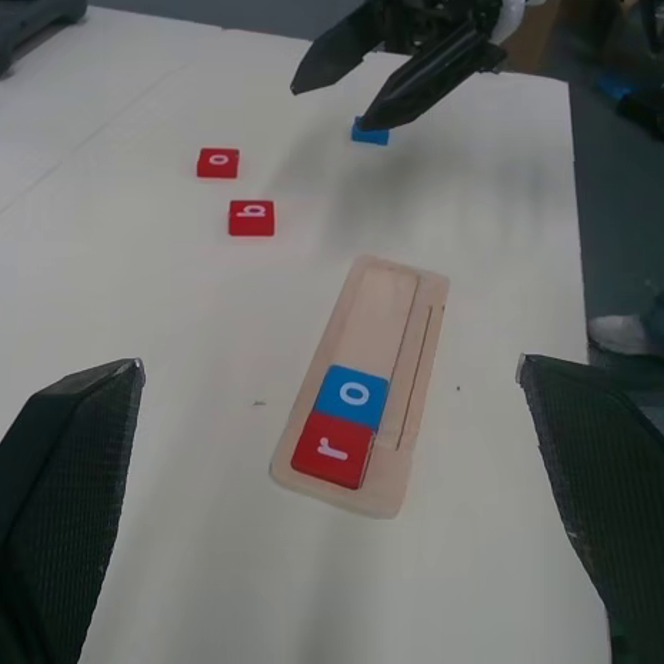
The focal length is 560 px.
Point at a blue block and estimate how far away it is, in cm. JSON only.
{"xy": [353, 396], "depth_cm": 29.2}
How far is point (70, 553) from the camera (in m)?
0.069
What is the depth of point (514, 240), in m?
0.404
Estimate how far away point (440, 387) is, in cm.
30.1
